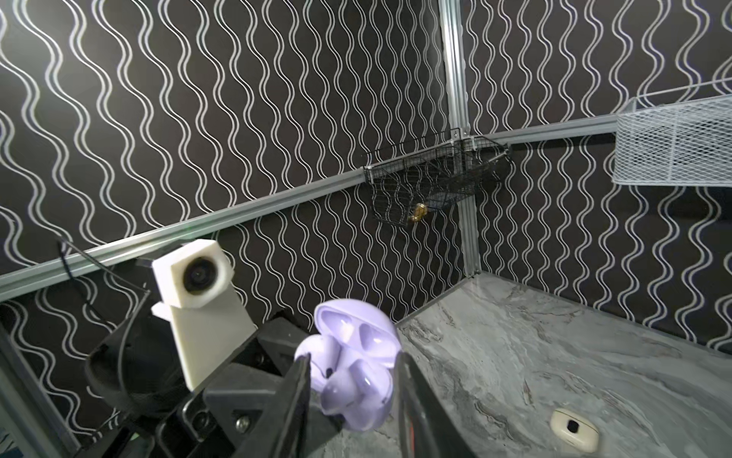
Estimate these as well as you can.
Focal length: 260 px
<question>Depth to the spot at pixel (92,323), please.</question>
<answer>16.7 inches</answer>
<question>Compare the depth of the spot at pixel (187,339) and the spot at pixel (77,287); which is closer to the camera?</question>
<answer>the spot at pixel (187,339)</answer>
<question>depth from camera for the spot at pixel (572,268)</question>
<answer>25.2 inches</answer>
